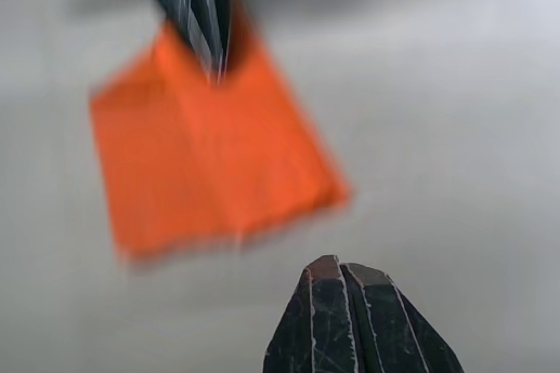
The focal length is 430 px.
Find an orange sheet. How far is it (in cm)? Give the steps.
Pixel: (206, 162)
Opposite edges: (102, 170), (292, 100)
Apparent size = √((292 - 102)² + (170 - 100)²) = 202 px
True size ≈ 6.8 cm
Distance = focal length × true size / apparent size = 430 × 6.8 / 202 = 14.5 cm
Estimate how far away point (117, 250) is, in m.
0.119
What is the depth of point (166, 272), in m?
0.116
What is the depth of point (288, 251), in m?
0.122
